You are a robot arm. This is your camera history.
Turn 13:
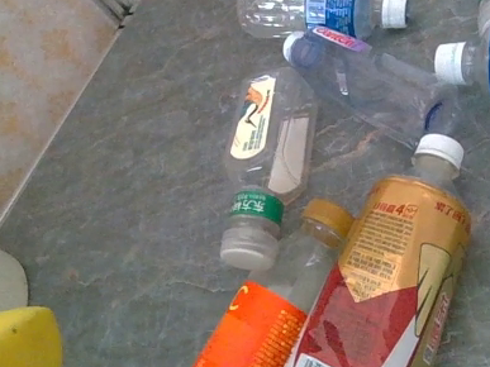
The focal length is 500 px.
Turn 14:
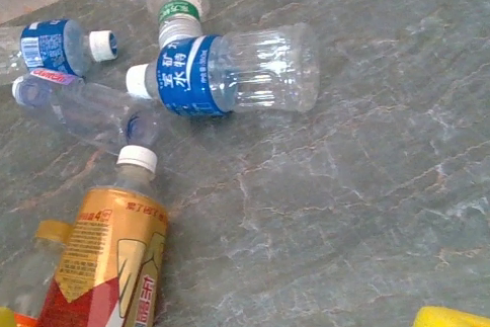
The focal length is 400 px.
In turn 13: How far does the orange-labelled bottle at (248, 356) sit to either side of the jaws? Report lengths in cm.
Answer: The off-center distance of the orange-labelled bottle at (248, 356) from the gripper centerline is 3.2 centimeters left.
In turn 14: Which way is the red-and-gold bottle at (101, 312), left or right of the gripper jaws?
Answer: Relative to the end effector, the red-and-gold bottle at (101, 312) falls on the left.
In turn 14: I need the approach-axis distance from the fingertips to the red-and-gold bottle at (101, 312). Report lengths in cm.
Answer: In the gripper's forward direction, the gap from the tips to the red-and-gold bottle at (101, 312) measures 11.1 centimeters.
